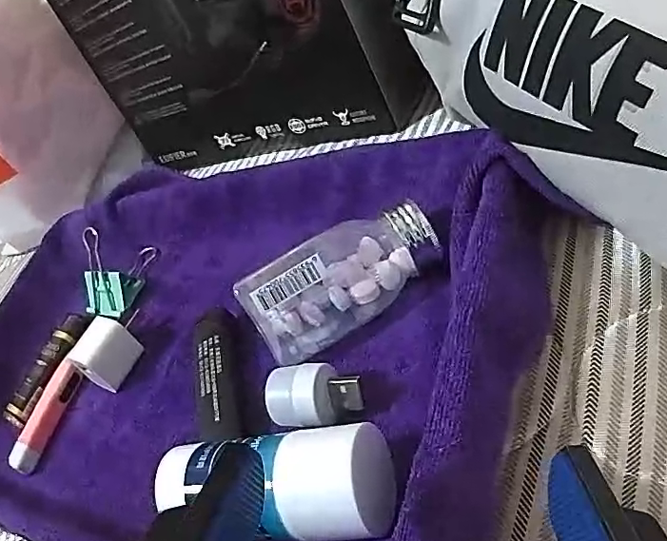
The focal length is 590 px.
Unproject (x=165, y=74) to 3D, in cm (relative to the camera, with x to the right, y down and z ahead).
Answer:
(-11.7, -13.3, 37.3)

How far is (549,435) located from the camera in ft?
0.57

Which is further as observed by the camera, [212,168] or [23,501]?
[212,168]

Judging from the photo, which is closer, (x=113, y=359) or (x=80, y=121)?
(x=113, y=359)

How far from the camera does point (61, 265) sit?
38.5cm

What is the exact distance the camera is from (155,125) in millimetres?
413

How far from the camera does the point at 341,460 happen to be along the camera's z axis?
0.512 feet

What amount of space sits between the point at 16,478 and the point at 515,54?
31.7cm

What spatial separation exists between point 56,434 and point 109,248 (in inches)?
5.25

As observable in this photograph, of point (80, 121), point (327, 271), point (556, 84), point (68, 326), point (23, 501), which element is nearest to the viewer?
point (556, 84)

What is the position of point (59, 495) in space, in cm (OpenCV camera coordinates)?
(-13.7, 10.6, 24.9)

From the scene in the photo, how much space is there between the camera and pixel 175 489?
0.581ft

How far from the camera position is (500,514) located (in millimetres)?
163

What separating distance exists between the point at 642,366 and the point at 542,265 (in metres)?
0.06

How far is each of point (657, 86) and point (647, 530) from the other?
117mm

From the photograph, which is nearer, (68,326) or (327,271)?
(327,271)

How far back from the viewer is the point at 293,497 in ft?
0.52

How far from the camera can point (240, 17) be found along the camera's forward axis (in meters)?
0.32

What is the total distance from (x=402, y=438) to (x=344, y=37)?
22.1 cm

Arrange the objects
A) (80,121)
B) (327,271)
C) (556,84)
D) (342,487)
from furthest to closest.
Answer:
(80,121) > (327,271) > (556,84) > (342,487)

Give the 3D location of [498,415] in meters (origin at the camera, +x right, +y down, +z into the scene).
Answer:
(0.048, 0.043, 0.165)

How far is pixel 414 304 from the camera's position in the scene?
0.23 m

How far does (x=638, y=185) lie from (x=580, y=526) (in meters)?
0.12
